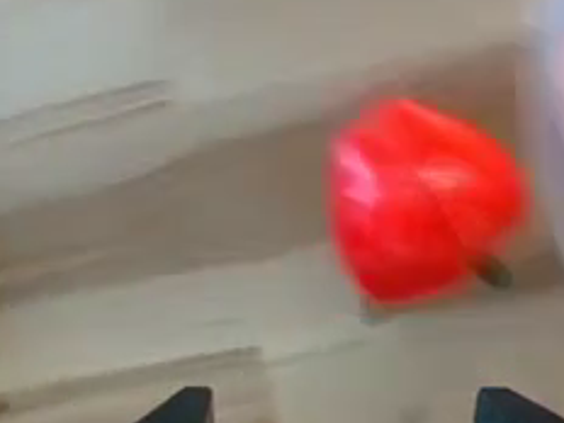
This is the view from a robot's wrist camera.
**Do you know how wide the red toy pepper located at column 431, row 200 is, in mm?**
About 56 mm

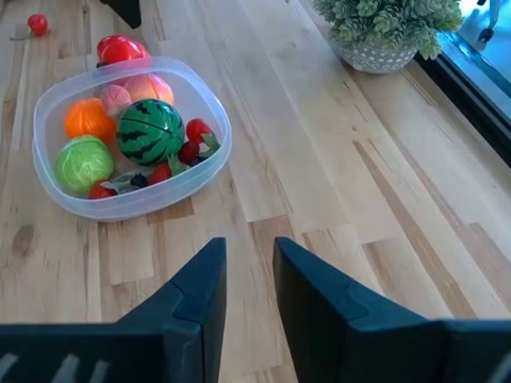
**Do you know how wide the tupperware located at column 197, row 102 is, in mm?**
About 177 mm

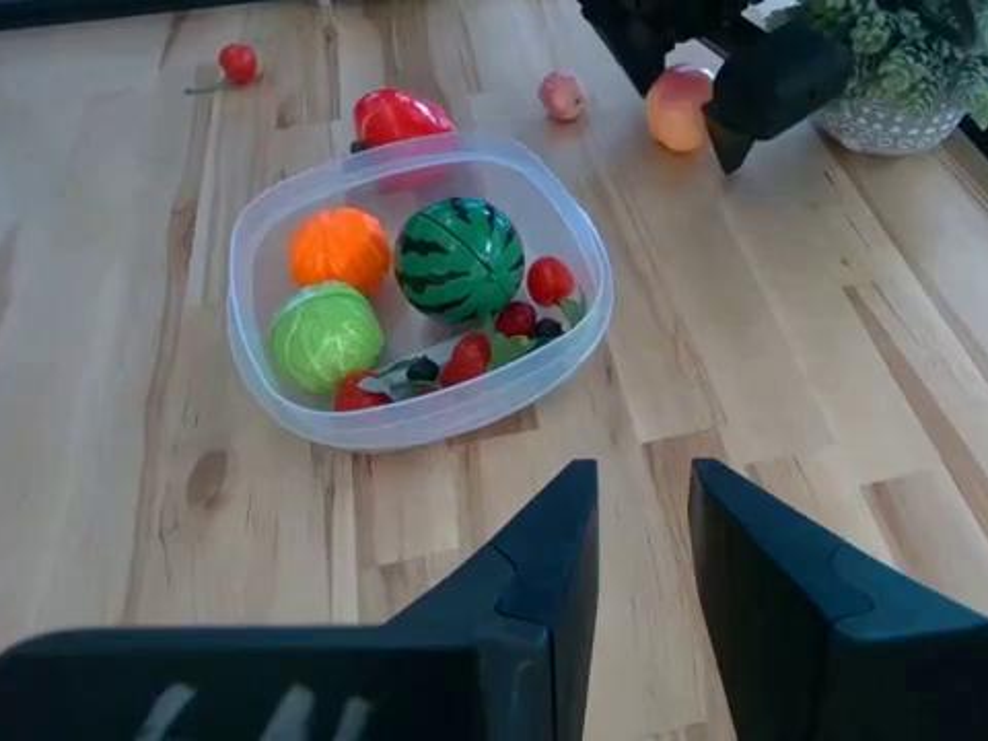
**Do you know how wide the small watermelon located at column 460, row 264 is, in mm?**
About 58 mm

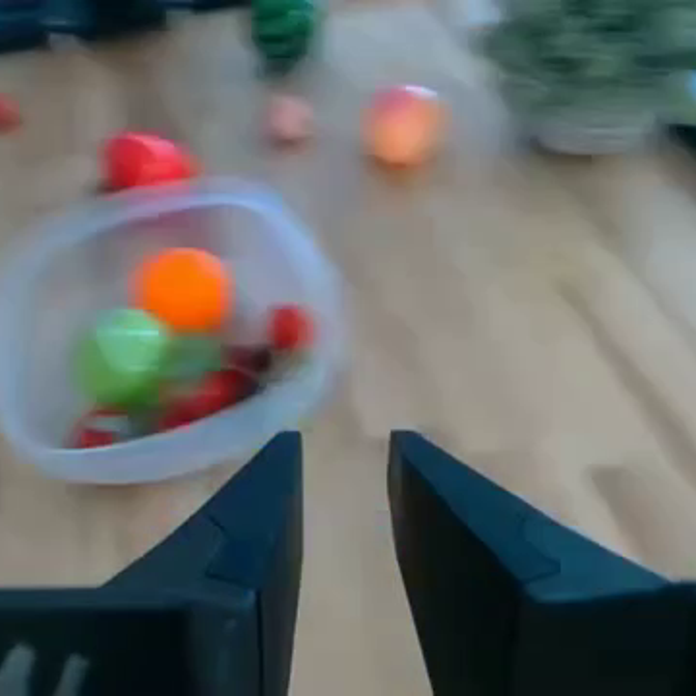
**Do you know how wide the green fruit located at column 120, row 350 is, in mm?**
About 44 mm

